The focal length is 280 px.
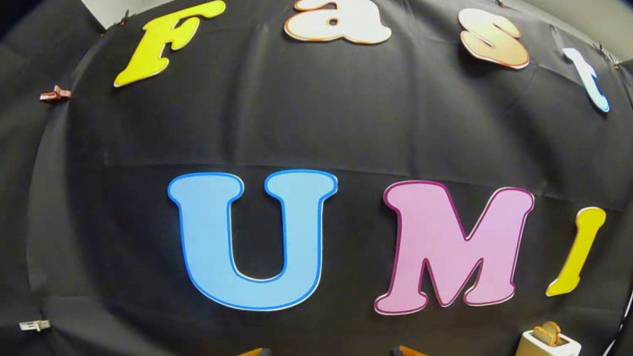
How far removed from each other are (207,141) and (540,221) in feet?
2.486

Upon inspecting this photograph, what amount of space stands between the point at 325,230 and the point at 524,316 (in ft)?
1.993

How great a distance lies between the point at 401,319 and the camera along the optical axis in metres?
0.487

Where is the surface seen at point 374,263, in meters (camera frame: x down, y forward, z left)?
(0.185, 0.489, -0.112)

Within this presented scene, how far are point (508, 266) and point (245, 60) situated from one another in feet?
2.562

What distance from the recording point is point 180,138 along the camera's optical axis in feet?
1.697

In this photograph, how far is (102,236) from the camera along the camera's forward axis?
51.4 cm

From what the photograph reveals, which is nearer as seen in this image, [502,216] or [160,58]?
[502,216]

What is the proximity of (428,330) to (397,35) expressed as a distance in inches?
30.61

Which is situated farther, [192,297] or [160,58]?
[160,58]

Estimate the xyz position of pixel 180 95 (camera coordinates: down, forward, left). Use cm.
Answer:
(-22.4, 53.1, 30.2)

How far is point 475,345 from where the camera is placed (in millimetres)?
479

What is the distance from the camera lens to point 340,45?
1.745 ft

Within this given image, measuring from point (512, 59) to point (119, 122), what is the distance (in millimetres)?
964

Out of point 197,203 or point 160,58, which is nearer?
point 197,203

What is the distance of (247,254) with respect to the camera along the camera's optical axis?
497 mm

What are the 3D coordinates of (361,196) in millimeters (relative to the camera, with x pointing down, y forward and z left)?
(37, 493, -83)

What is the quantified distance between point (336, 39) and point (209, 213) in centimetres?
49.7

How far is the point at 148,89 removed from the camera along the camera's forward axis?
538 mm

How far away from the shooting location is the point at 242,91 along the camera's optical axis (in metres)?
0.526

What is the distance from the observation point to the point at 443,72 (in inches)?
20.03
